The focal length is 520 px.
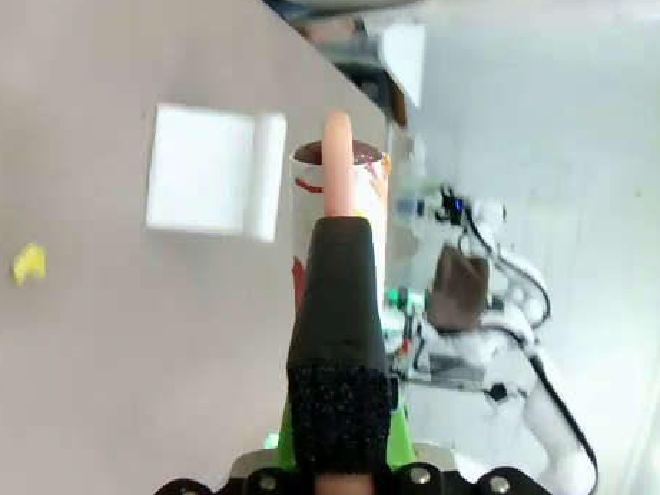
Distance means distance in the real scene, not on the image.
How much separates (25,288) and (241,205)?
0.659 ft

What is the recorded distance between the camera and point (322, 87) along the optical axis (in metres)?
0.793

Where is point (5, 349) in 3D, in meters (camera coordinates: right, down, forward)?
(-0.209, 0.066, 0.285)

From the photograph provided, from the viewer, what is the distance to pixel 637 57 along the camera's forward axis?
3.145 metres

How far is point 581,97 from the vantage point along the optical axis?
3470 mm

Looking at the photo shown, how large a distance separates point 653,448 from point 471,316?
10.502ft

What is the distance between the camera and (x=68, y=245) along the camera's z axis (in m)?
0.335

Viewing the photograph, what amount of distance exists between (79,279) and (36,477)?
15.4 cm

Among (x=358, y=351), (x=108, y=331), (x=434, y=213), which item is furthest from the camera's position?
(x=434, y=213)

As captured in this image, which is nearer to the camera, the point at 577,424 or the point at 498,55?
the point at 577,424

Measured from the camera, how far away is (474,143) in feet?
12.354

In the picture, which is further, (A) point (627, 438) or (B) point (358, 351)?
(A) point (627, 438)

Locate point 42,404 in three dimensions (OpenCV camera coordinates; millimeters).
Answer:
(-204, 112, 319)

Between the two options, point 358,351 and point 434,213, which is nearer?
point 358,351

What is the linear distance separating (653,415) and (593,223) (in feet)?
4.995

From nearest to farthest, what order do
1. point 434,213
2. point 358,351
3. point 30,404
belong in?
point 358,351, point 30,404, point 434,213

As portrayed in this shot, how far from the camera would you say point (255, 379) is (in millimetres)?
676

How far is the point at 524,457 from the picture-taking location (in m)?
3.456

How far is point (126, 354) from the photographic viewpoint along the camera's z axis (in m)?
0.411

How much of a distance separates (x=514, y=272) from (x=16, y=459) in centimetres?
205.3

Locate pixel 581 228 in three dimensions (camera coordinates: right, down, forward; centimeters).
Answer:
(185.1, -14.3, 351.7)

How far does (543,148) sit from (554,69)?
61.9cm

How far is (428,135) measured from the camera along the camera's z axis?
387.0cm
